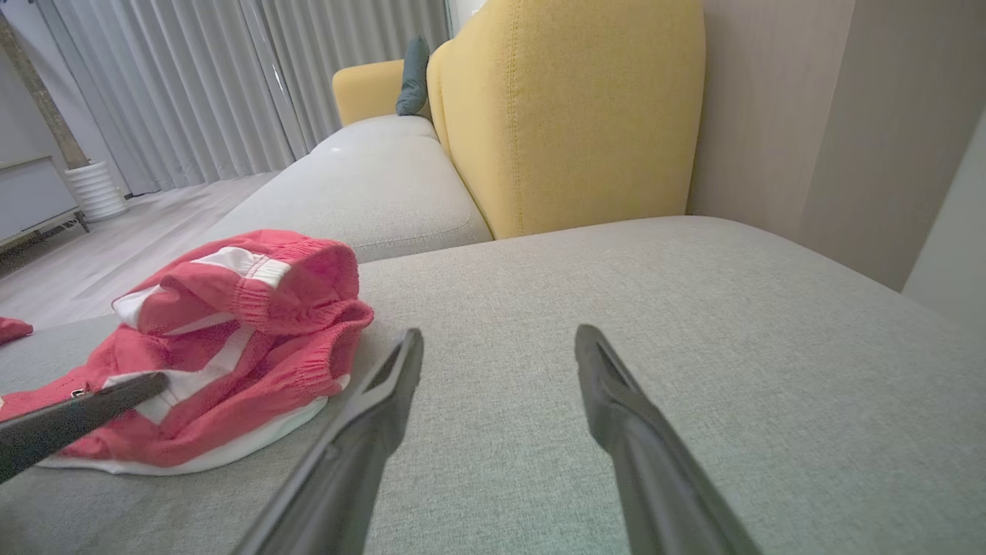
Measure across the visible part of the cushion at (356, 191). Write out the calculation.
Actual size ≈ 49.9 cm
Edges: (227, 214), (456, 175)
Size in the image = sqrt((456 - 227)^2 + (214 - 175)^2) = 232 px
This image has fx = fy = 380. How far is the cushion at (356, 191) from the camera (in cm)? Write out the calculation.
Distance from the camera = focal length * actual size / size in the image = 380 * 49.9 / 232 = 81.7 cm
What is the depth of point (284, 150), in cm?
336.9
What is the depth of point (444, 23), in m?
3.136
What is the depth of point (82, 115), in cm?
277.6
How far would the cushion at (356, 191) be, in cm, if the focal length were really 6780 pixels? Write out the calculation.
Distance from the camera = focal length * actual size / size in the image = 6780 * 49.9 / 232 = 1458.3 cm
